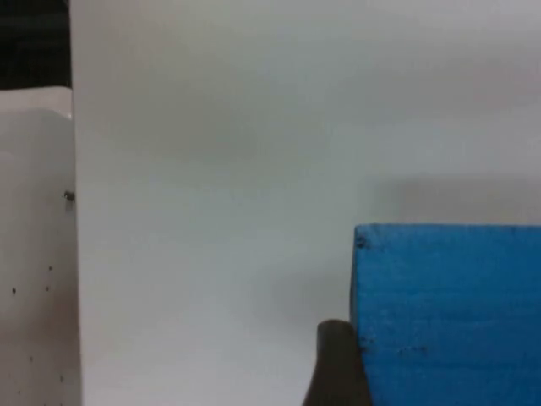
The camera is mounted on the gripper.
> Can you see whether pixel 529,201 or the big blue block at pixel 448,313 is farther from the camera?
pixel 529,201
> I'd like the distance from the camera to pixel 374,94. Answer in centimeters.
18.7
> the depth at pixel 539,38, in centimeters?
18.3
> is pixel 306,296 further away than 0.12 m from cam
yes
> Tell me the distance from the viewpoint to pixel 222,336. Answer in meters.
0.191
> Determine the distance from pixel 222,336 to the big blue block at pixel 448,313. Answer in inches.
4.3
